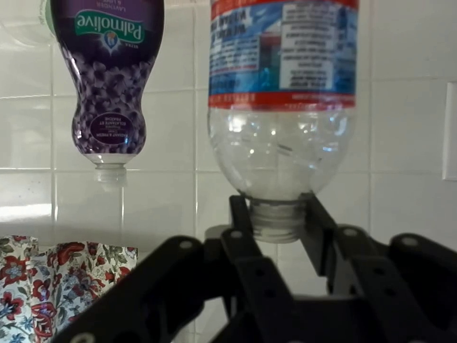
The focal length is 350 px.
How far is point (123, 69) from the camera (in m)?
0.312
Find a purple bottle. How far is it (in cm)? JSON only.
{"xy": [107, 30], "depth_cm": 30.4}
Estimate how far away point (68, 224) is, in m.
0.517
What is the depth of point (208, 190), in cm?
46.2
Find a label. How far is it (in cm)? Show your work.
Location: (283, 42)
Edge pixels: (210, 55), (355, 55)
Size in pixels = 355 - 210 = 145 px
Actual size ≈ 5.8 cm
Depth = focal length · actual size / size in pixels = 350 · 5.8 / 145 = 14.0 cm
